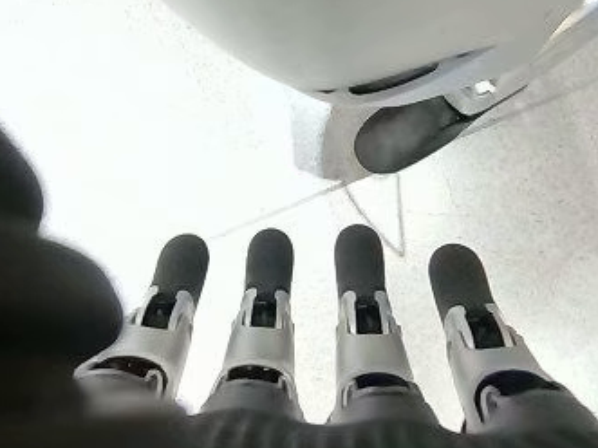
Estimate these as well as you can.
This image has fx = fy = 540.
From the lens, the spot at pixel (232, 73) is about 57.5 centimeters away.
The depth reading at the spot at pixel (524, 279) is 55.4 centimeters.
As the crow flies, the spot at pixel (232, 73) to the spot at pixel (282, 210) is 15.3 centimeters.
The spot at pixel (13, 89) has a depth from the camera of 59.2 centimeters.
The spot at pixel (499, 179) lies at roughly 55.6 centimeters from the camera.
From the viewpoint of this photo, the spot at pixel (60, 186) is 59.4 centimeters away.
